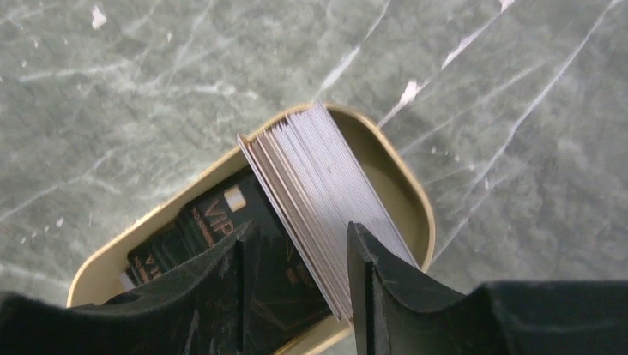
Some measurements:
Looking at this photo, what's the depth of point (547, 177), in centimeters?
19.7
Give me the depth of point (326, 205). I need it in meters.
0.156
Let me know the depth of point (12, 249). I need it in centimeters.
24.9
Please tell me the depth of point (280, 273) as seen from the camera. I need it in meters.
0.198
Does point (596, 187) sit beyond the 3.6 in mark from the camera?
Yes.
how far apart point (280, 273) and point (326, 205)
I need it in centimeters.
6.2
